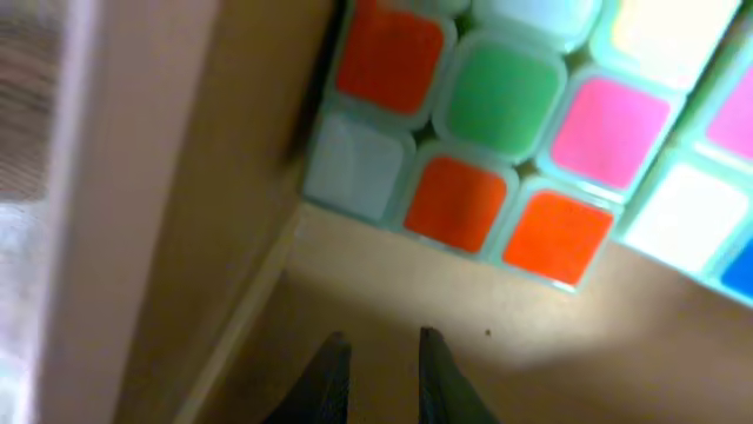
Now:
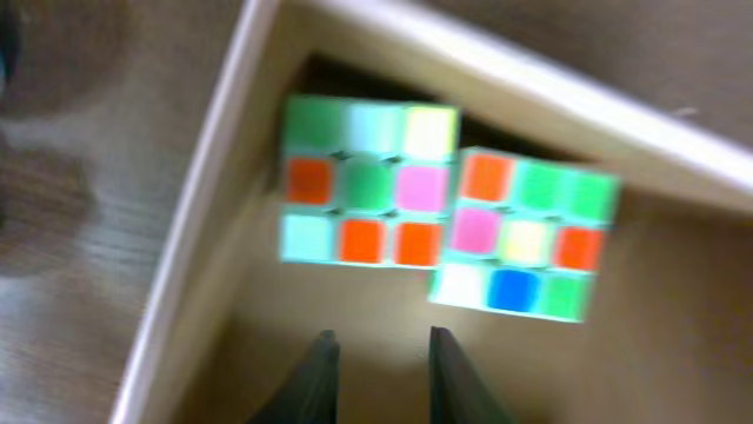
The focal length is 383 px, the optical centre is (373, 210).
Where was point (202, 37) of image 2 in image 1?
out of view
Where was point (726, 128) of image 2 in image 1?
out of view
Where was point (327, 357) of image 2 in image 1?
on the gripper
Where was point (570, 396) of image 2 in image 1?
out of view
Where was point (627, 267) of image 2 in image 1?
out of view
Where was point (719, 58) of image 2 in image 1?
out of view
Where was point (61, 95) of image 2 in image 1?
out of view
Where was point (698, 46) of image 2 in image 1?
out of view
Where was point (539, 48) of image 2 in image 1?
out of view
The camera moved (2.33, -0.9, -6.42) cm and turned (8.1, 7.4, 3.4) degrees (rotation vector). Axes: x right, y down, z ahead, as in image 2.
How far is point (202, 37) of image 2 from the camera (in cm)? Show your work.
Match in image 1: out of view, so can't triangulate
Depth ≈ 17.4 cm
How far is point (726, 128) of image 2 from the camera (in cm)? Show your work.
Match in image 1: out of view, so can't triangulate
Depth ≈ 19.4 cm
